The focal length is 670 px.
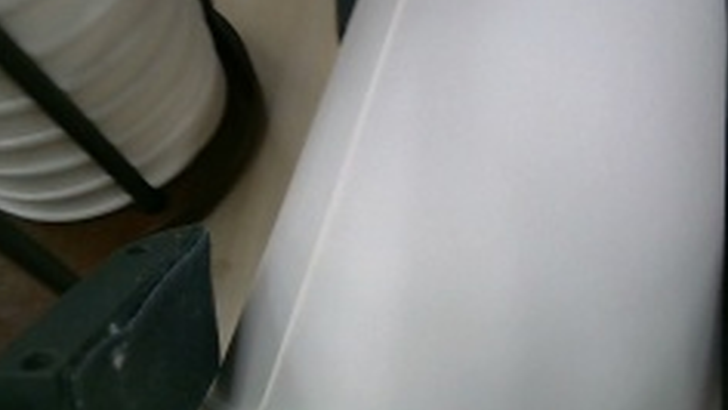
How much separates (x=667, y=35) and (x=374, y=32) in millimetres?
42

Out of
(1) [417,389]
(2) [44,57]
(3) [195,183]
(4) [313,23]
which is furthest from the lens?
(4) [313,23]

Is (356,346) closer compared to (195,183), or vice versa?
(356,346)

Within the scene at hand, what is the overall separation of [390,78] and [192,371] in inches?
1.88

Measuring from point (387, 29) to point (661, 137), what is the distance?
0.137 feet

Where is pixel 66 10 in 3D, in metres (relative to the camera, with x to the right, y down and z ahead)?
(-0.062, -0.041, 0.147)

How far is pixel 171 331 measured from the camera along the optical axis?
8.4 cm

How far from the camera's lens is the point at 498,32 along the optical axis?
90 mm

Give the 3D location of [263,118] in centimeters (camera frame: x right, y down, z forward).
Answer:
(-3.4, -3.0, 23.7)

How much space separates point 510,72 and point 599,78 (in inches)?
0.46

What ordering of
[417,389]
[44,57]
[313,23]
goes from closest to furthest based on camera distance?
1. [417,389]
2. [44,57]
3. [313,23]

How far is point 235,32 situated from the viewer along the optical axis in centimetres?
24.0

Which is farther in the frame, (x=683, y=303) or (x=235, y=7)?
(x=235, y=7)

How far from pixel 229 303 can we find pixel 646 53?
0.15 metres

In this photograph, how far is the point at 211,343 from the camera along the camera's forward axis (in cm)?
9.7

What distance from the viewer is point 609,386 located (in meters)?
0.07

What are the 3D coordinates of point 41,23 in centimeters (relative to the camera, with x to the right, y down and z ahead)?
(-6.6, -3.8, 14.4)

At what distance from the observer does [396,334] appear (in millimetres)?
78

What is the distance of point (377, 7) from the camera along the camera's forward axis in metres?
0.10

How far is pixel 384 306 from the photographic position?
0.08 m

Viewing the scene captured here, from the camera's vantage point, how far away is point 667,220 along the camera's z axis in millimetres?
82

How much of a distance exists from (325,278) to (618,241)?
3.7 cm

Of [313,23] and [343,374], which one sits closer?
[343,374]
